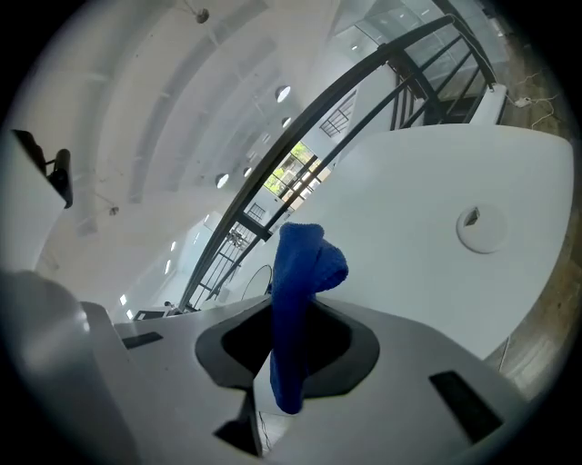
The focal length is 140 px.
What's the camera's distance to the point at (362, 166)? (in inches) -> About 14.2in.
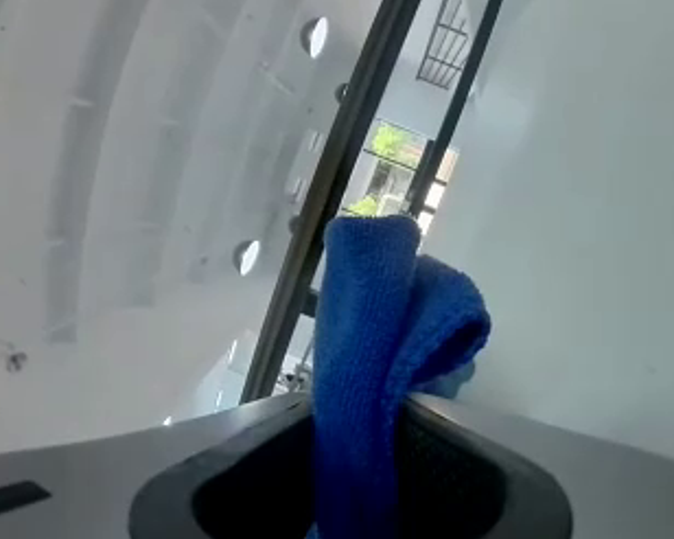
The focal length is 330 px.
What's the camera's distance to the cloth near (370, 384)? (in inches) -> About 3.8in.
